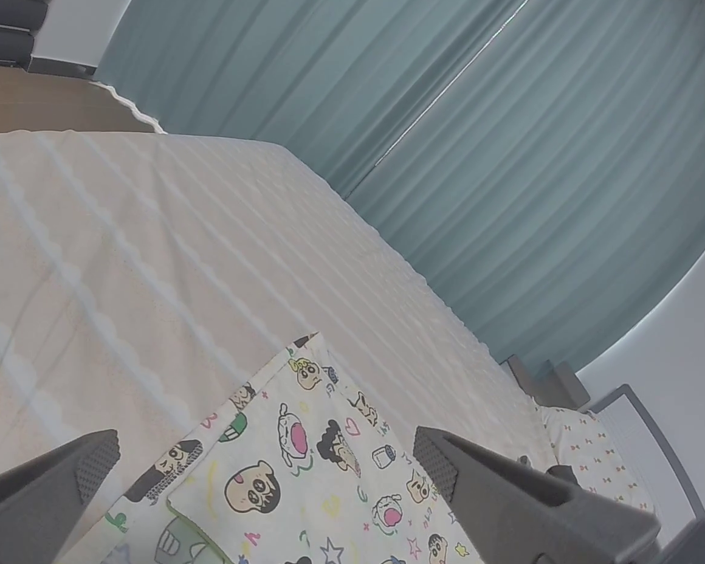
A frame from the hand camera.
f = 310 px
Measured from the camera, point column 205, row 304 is 29.5 cm away.
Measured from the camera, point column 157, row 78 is 129.1 cm away.
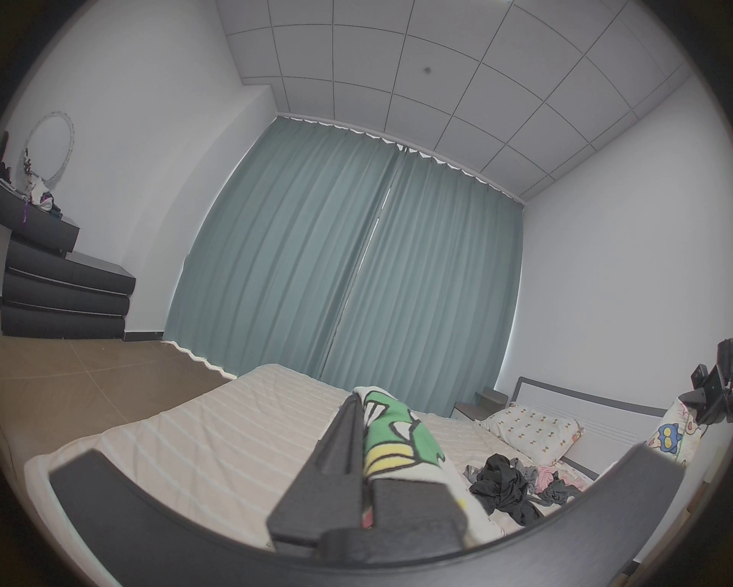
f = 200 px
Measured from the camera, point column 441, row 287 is 172.8 cm away.
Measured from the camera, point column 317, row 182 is 176.8 cm away.
